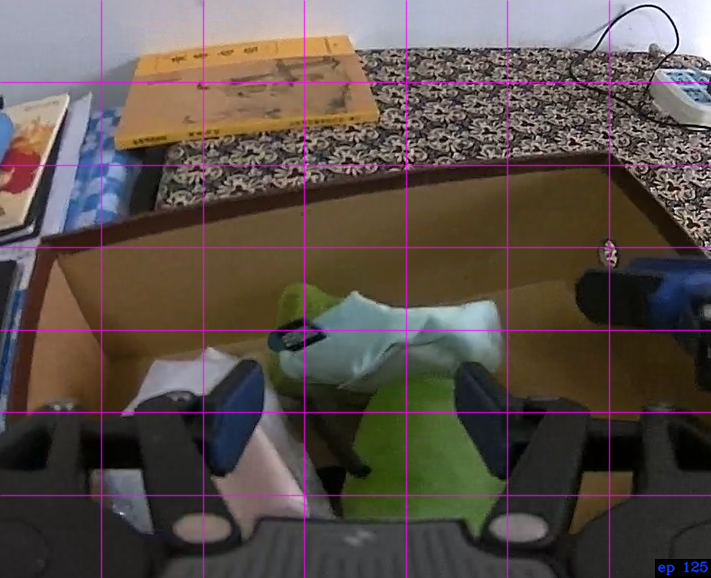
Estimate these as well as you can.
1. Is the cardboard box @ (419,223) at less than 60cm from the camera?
Yes.
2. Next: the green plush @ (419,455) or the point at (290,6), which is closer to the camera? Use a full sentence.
Of the point at (290,6) and the green plush @ (419,455), the one nearer the lens is the green plush @ (419,455).
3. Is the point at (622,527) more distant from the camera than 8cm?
No.
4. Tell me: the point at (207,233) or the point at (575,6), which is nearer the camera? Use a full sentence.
The point at (207,233) and the point at (575,6) differ in depth, and the closer of them is the point at (207,233).
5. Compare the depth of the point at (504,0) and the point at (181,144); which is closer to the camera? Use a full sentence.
Comparing how far the point at (504,0) and the point at (181,144) are from the camera, the nearer is the point at (181,144).
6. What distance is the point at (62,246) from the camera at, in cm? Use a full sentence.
The point at (62,246) has a depth from the camera of 23.9cm.
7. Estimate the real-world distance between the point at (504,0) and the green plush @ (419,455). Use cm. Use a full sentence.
A string stretched from the point at (504,0) to the green plush @ (419,455) would measure 59.7cm.
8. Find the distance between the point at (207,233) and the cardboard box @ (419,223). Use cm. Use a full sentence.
As the crow flies, the point at (207,233) to the cardboard box @ (419,223) is 11.5cm.
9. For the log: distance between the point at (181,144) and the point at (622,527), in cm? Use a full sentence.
The direct distance between the point at (181,144) and the point at (622,527) works out to 48.8cm.
